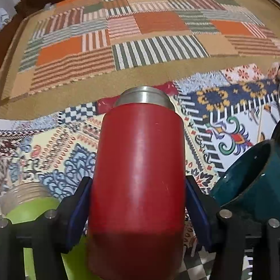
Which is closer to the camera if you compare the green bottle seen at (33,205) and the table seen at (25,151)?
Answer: green bottle
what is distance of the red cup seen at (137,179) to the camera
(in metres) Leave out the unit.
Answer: 0.092
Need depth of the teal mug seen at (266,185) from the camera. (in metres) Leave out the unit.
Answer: 0.083
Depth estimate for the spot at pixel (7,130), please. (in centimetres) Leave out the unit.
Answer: 35.7
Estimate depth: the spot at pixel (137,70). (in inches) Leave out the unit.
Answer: 18.1
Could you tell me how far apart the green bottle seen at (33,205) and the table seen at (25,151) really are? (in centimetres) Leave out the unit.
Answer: 10.5
